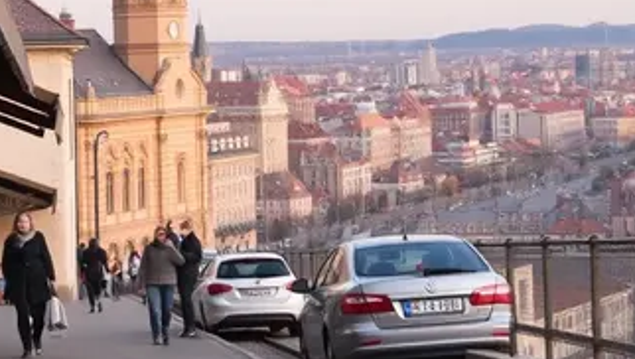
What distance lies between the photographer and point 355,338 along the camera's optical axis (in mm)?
18015

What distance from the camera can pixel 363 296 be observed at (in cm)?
1810

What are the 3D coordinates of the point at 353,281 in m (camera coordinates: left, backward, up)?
(-0.30, -18.39, -0.84)

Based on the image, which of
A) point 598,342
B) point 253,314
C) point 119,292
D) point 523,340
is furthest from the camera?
point 119,292

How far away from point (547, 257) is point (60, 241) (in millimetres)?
58651

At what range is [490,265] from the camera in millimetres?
18725

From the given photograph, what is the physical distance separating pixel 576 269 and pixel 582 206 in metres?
54.4

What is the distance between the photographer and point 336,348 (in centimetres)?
1829

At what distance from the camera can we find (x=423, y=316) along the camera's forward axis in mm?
18036

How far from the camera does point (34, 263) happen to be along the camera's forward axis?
76.5 ft

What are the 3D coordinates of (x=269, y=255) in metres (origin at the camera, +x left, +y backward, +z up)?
(0.75, -34.07, -1.17)

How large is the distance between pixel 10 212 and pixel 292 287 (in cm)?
3455

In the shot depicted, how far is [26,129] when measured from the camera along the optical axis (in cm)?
2884

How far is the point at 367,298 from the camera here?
712 inches

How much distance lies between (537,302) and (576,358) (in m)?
1.44

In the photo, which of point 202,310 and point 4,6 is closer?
point 4,6

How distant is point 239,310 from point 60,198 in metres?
44.5

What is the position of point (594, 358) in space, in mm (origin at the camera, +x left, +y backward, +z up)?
(-1753, -14104, -1129)

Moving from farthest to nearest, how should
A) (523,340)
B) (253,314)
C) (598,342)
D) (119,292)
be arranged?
1. (119,292)
2. (253,314)
3. (523,340)
4. (598,342)

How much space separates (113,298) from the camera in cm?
6142

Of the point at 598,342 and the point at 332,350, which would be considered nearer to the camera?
the point at 598,342

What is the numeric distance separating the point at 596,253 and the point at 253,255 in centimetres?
1989

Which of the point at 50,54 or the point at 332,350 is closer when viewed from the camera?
the point at 332,350
